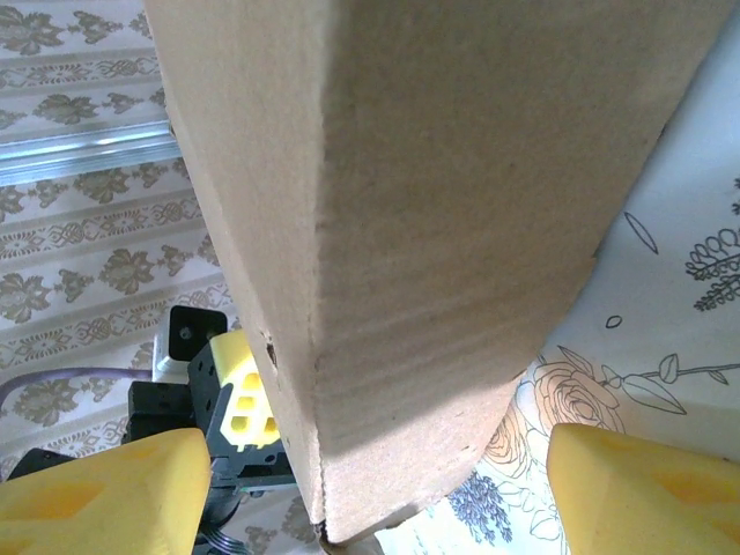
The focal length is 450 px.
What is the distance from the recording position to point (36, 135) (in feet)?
1.964

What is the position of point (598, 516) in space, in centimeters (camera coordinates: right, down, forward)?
(3.8, 4.0, 7.5)

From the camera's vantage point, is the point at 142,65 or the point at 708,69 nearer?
the point at 708,69

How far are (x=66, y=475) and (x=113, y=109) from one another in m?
0.661

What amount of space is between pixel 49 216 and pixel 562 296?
732mm

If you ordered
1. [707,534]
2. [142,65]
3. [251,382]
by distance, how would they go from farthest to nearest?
[142,65], [251,382], [707,534]

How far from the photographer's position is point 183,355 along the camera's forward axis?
29.5 centimetres

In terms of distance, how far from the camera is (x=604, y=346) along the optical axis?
90mm

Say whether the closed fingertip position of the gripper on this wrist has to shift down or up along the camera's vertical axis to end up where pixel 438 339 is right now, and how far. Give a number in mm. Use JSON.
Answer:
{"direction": "up", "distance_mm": 25}

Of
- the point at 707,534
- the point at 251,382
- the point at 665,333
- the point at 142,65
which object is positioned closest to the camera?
the point at 707,534

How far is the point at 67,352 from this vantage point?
1.981 ft

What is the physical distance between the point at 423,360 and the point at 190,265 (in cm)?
65.8

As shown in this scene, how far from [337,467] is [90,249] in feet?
2.205

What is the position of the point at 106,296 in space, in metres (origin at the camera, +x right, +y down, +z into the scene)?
(-0.375, 0.027, 0.631)

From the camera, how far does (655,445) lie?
77 mm

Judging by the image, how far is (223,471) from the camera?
0.753 feet

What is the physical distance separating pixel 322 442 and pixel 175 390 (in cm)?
21.1

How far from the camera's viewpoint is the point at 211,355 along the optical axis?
23.4 cm

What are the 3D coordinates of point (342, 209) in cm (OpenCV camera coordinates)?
(-0.3, -0.7, 4.8)

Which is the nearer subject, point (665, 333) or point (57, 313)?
point (665, 333)

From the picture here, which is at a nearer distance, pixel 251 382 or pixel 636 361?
pixel 636 361

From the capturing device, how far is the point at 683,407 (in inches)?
3.05

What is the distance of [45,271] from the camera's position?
0.613 metres

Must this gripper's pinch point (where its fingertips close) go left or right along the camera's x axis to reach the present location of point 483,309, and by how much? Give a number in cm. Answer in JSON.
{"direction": "right", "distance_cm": 1.8}

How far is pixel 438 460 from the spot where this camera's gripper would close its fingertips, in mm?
45

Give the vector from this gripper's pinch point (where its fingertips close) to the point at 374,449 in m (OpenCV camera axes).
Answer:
(-0.001, 0.002, 0.005)
